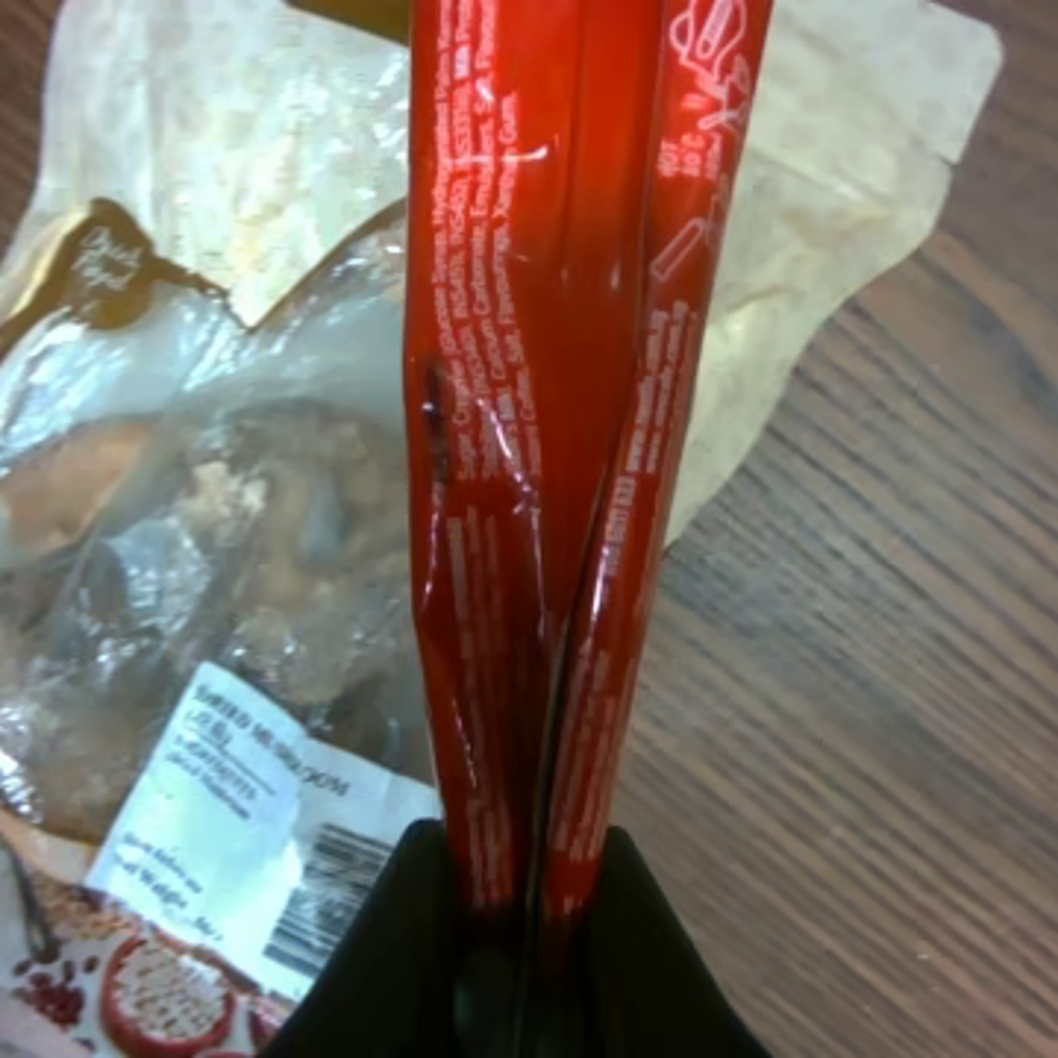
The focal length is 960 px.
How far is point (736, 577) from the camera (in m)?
0.171
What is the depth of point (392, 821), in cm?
14.5
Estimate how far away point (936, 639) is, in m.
0.169
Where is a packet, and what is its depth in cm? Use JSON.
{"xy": [42, 674], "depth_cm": 14.9}
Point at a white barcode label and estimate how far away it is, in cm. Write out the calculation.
Pixel: (348, 856)
Endpoints: (297, 969), (357, 835)
Size in the image = sqrt((357 - 297)^2 + (969 - 835)^2) = 147 px
True size ≈ 2.2 cm
Distance from the camera = focal length * true size / size in the image = 960 * 2.2 / 147 = 14.4 cm
